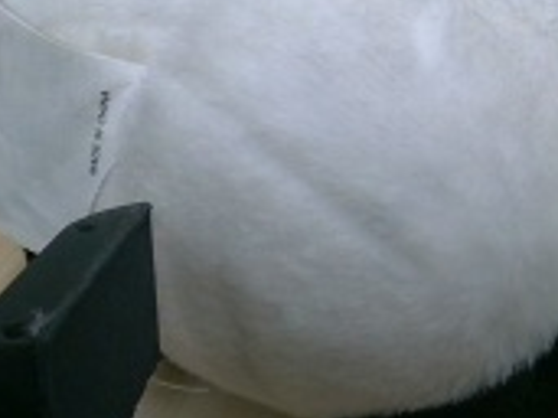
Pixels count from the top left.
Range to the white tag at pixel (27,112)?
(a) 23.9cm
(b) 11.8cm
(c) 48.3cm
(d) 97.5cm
(b) 11.8cm

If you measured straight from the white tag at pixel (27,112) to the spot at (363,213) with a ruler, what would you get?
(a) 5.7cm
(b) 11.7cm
(a) 5.7cm

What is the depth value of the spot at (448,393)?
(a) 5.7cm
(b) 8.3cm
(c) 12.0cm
(c) 12.0cm

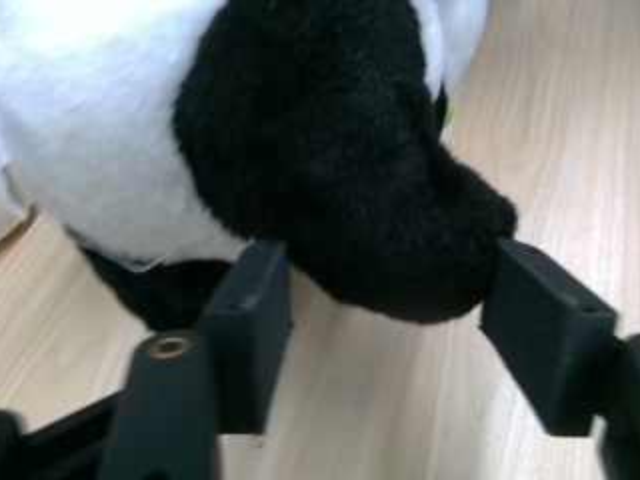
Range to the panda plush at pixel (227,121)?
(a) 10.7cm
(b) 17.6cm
(a) 10.7cm

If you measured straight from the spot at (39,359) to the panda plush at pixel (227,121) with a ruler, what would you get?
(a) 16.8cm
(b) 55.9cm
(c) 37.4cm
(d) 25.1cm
(a) 16.8cm

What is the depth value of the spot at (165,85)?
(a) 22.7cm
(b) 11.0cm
(b) 11.0cm

